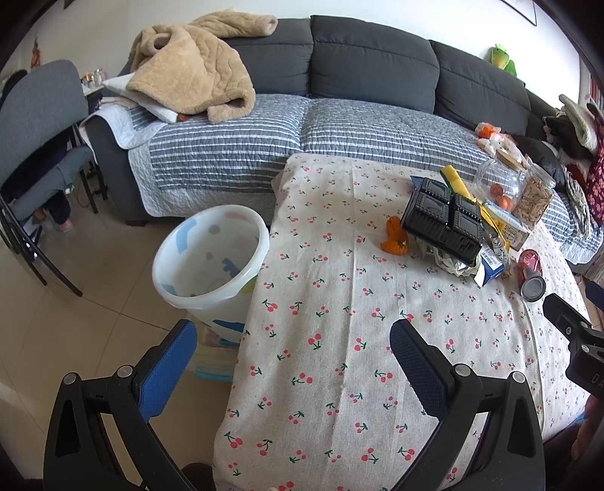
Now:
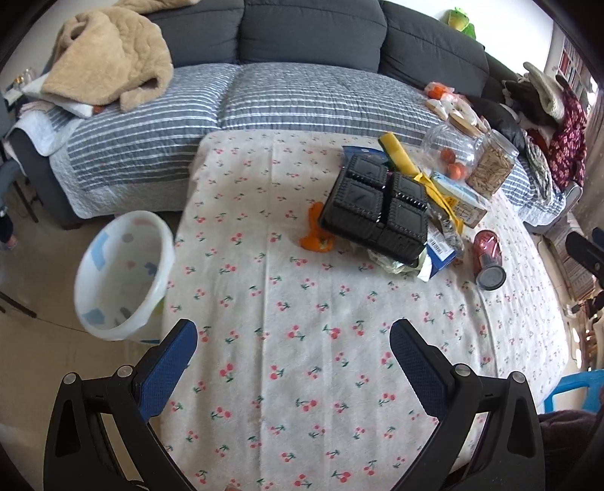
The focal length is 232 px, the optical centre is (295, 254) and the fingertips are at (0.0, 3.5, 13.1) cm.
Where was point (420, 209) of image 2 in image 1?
[476, 221]
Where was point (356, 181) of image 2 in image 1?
[429, 195]
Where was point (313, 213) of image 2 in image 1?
[391, 223]
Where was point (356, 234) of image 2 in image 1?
[428, 237]
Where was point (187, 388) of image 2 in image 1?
[269, 355]
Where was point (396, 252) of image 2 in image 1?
[459, 253]
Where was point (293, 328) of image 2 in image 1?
[376, 310]
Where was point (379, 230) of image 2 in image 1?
[447, 233]
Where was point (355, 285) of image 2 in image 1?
[424, 283]
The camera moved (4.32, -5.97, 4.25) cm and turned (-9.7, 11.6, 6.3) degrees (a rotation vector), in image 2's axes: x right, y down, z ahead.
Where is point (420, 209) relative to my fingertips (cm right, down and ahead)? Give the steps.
Match in image 1: (476, 221)
Lens distortion: too large to triangulate
Depth by eye ≈ 21.6 cm
Right of the camera ≈ 13.1 cm
Down from the camera ≈ -4.8 cm
From the fingertips = (right, down, depth) - fingertips = (13.1, -4.8, 21.6) - (0.0, 3.5, 13.1) = (13.1, -8.3, 8.5) cm
Between the fingers? no
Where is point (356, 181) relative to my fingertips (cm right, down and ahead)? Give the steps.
Match in image 1: (429, 195)
Lens distortion: too large to triangulate
Depth by eye ≈ 21.9 cm
Right of the camera ≈ 6.2 cm
Down from the camera ≈ -7.4 cm
From the fingertips = (right, down, depth) - fingertips = (6.2, -7.4, 21.9) - (0.0, 3.5, 13.1) = (6.2, -10.9, 8.8) cm
Between the fingers? no
